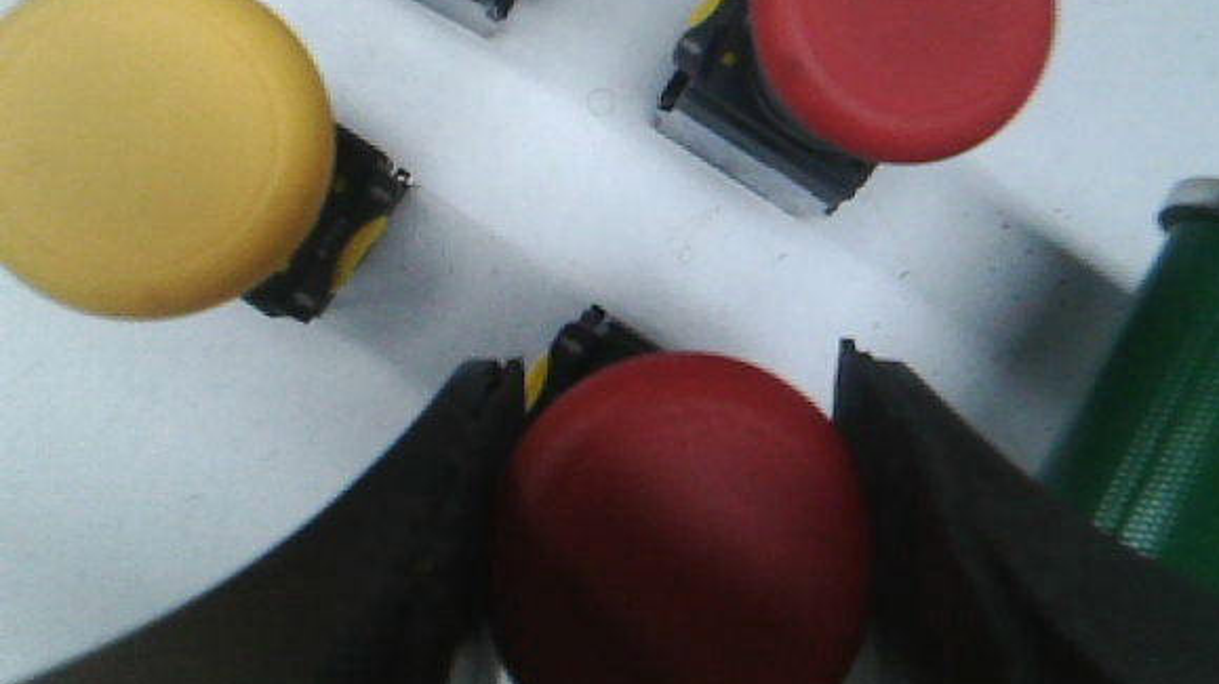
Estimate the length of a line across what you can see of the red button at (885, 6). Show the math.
Actual size ≈ 3.8 cm
Endpoints: (750, 6), (1053, 6)
Apparent size = 1053 − 750 = 303 px
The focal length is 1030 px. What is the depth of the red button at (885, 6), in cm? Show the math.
Depth = focal length × actual size / apparent size = 1030 × 3.8 / 303 = 12.9 cm
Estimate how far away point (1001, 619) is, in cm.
7.6
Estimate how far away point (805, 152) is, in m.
0.160
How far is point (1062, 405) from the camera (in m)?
0.204
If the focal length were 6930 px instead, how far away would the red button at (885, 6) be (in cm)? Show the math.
Depth = focal length × actual size / apparent size = 6930 × 3.8 / 303 = 86.9 cm
